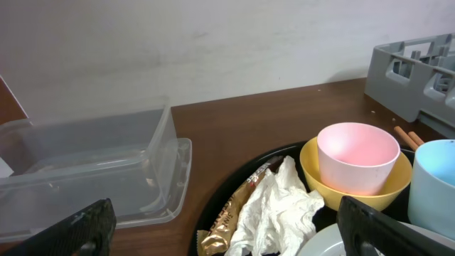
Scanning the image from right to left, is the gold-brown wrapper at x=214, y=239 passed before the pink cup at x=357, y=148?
no
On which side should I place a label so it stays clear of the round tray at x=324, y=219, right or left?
left
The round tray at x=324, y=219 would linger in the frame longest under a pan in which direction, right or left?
right
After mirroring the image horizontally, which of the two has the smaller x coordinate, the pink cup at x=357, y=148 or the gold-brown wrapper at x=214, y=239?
the pink cup
